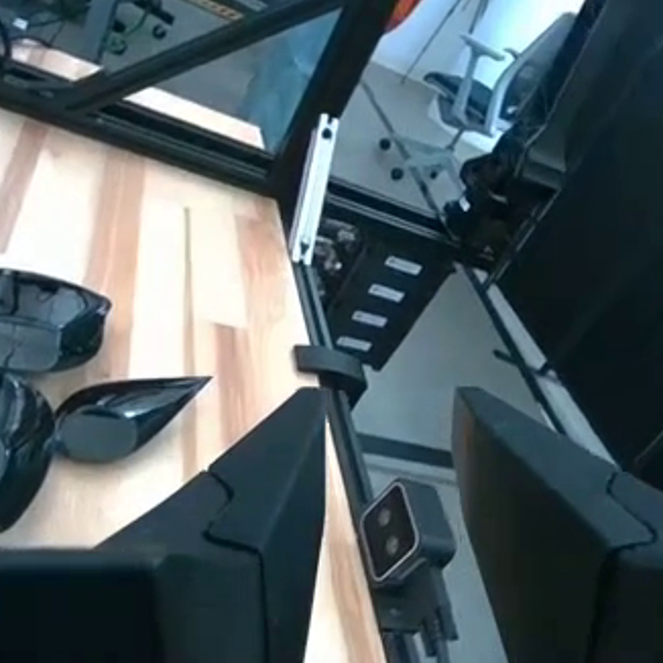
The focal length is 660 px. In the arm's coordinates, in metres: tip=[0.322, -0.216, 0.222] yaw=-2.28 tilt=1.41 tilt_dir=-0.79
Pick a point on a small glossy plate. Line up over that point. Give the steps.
Small glossy plate: pixel (19, 320)
Going straight down, the gripper lands: below the image
Error right in the image ≈ -0.123 m
Error up in the image ≈ 0.238 m
Image right, in the arm's axes = (cos(yaw), sin(yaw)) = (cos(-2.28), sin(-2.28)) = (-0.651, -0.759)
Image up, in the arm's axes = (-sin(yaw), cos(yaw)) = (0.759, -0.651)
Move = error right × image right + error up × image up = -0.123 × (-0.651, -0.759) + 0.238 × (0.759, -0.651) = (0.261, -0.062) m
New position = tip + move = (0.322, -0.216) + (0.261, -0.062) = (0.583, -0.278) m
Distance to move = √(0.261² + (-0.062)²) = 0.268 m
Already lined up (within 0.02 m)? 0.268 ≥ 0.02, so no
